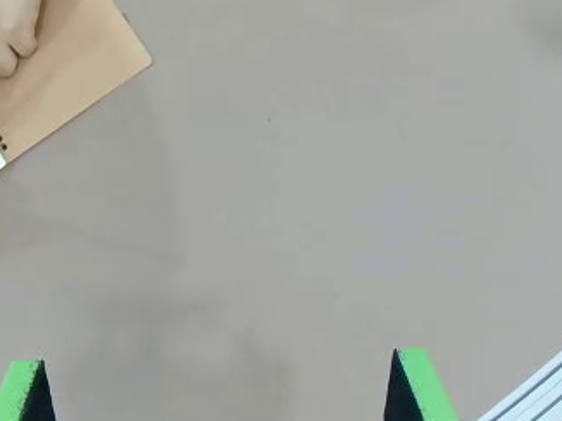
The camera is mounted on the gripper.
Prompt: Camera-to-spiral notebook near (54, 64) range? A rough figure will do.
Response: Depth: 458 mm.

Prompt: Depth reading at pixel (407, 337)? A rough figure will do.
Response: 448 mm from the camera.

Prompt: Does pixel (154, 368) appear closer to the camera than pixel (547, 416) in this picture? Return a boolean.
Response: True

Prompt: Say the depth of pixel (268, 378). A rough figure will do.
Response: Pixel (268, 378) sits about 446 mm away.

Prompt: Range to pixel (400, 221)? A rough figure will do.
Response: Around 453 mm.

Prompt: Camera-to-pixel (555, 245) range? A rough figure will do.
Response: It's about 453 mm away.

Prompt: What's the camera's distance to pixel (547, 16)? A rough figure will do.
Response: 464 mm, roughly.

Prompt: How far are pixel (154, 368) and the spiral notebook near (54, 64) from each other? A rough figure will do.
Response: About 247 mm apart.

